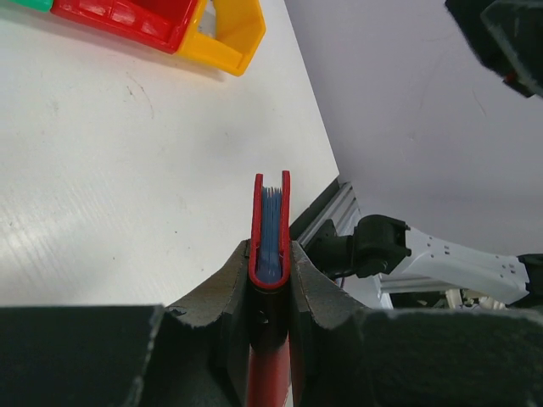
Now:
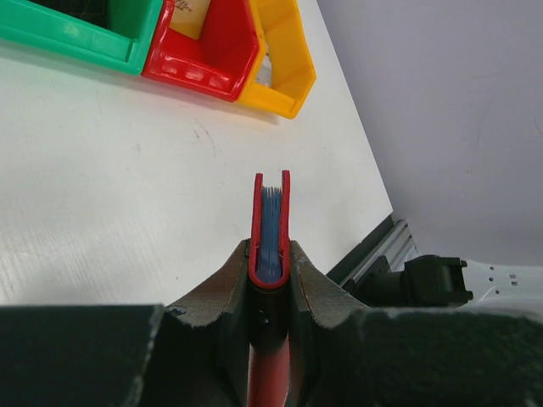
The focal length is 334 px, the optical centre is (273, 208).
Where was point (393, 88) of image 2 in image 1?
[343, 46]
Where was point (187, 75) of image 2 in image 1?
[114, 16]
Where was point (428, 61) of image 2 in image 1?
[379, 19]
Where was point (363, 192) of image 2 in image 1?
[311, 155]
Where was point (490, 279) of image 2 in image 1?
[428, 244]
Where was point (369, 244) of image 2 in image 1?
[316, 208]
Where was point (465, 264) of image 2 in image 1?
[408, 228]
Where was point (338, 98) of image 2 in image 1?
[287, 54]
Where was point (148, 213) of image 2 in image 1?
[73, 185]
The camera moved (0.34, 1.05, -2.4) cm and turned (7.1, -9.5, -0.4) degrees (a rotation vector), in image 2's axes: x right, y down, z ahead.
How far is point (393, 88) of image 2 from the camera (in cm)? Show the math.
Match in image 1: (343, 46)
Lens distortion: small
Without the rotation = (343, 46) rotated by (-7.1, 9.5, 0.4) degrees = (399, 89)
Disparity in x = 399 − 393 = 6 px, too small to triangulate
Depth ≈ 76.0 cm
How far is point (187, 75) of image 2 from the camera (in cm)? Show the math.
Match in image 1: (114, 16)
Lens distortion: small
Without the rotation = (114, 16) rotated by (-7.1, 9.5, 0.4) degrees = (185, 76)
Disparity in x = 185 − 187 = -2 px, too small to triangulate
Depth ≈ 33.1 cm
